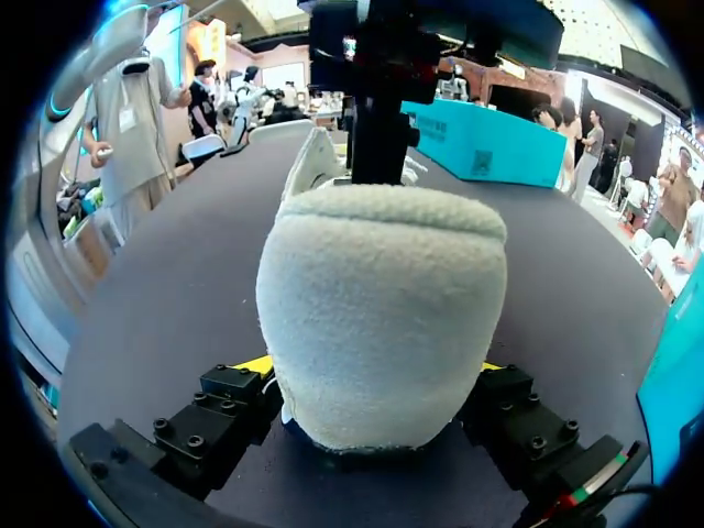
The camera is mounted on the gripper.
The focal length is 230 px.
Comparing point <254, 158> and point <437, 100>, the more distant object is point <254, 158>.
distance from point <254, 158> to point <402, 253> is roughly 62.7 centimeters
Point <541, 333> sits 14.1 centimeters from the camera.
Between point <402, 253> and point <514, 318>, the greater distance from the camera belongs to point <514, 318>.
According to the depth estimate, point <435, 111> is 37.7 centimeters from the camera.
